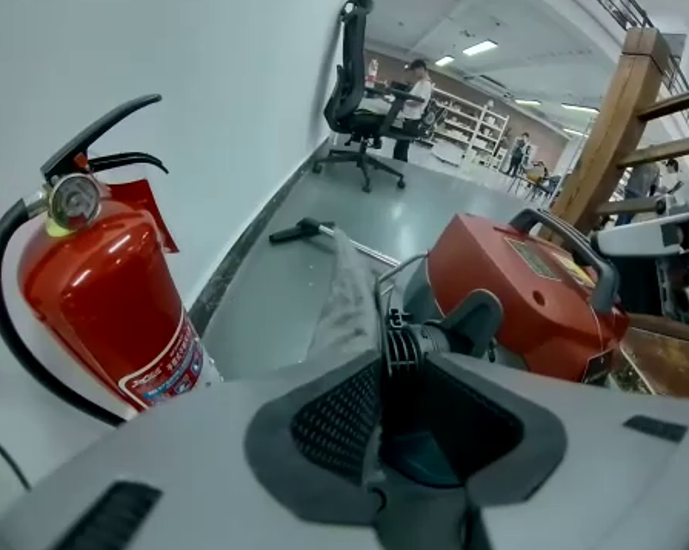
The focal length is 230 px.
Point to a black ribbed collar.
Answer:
(399, 351)

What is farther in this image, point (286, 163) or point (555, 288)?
point (286, 163)

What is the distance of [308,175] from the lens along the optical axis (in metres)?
1.384

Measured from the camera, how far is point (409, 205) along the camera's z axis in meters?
1.351

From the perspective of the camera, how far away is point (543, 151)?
3482mm

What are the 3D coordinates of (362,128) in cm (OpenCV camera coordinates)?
(7.2, -85.2, 119.2)

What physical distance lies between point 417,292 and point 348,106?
127.0 cm

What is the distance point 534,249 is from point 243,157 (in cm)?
67.9

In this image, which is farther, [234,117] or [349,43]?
[349,43]

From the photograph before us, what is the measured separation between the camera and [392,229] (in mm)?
1061

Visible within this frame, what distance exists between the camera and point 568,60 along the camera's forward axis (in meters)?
1.616

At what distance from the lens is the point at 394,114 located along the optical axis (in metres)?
1.089

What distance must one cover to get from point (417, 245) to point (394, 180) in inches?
36.40

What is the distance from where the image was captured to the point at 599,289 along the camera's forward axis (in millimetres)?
116

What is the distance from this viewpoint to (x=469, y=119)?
3.863 meters

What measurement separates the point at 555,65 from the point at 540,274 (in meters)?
5.272

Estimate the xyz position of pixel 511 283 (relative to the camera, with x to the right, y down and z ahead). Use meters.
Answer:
(0.109, 0.009, 0.129)

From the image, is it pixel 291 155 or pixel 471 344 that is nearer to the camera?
pixel 471 344
